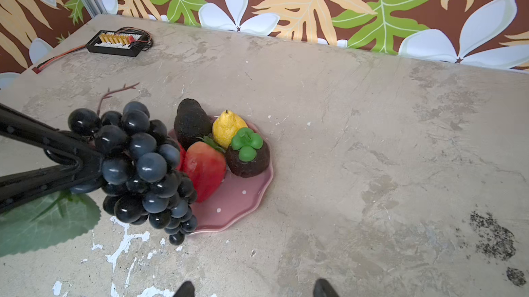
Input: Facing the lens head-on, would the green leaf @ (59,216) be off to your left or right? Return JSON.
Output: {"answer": "right"}
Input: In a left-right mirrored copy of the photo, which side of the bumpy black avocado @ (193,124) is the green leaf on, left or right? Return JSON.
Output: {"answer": "right"}
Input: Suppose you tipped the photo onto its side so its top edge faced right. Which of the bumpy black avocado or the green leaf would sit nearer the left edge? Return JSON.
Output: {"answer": "the green leaf"}
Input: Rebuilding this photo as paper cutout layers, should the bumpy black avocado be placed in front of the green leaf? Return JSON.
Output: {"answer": "no"}
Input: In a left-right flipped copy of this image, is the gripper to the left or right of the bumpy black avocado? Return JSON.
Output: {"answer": "left"}
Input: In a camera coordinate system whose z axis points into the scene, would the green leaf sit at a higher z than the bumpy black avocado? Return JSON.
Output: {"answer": "no"}
